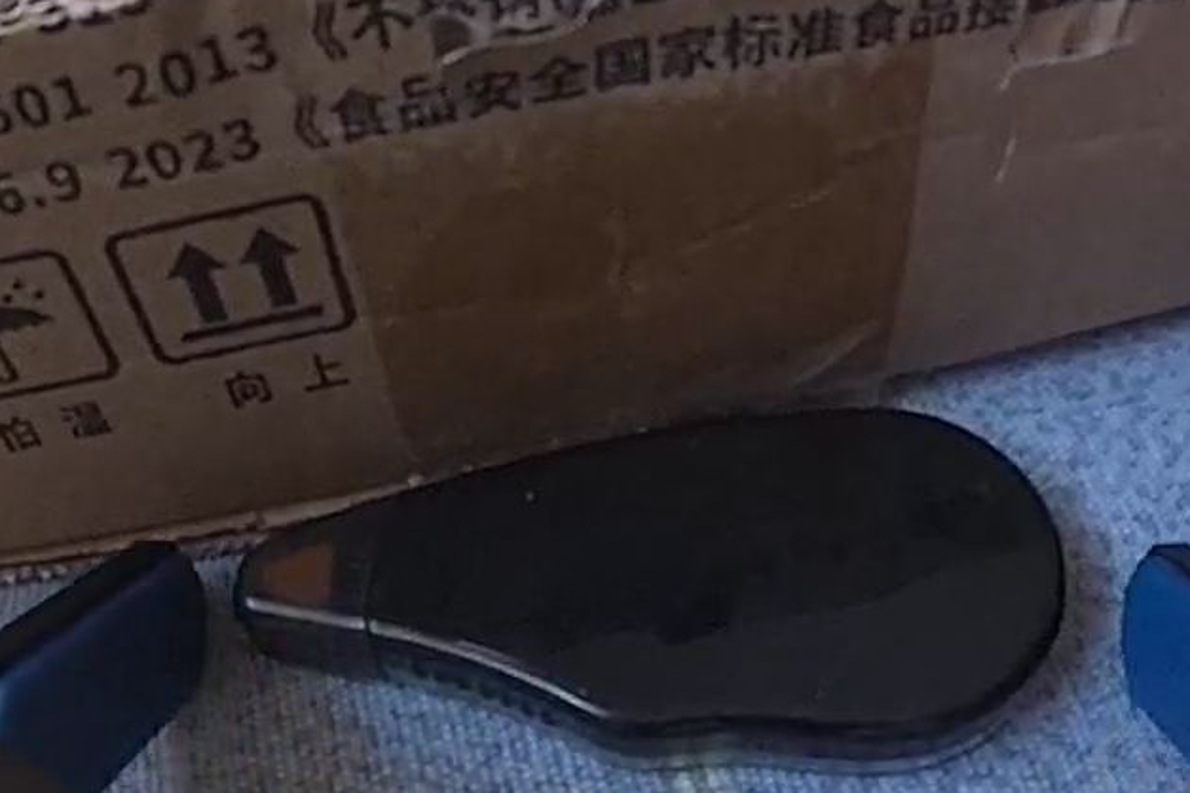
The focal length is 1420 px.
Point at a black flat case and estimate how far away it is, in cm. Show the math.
Position in the image: (684, 600)
Opposite edges: (234, 588), (1067, 588)
Span in the image = 1067 − 234 = 833 px
True span ≈ 8.7 cm
Depth = focal length × true span ÷ span in the image = 1420 × 8.7 ÷ 833 = 14.8 cm
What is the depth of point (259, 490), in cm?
14.9
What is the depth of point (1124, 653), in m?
0.13
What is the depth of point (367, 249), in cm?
12.6
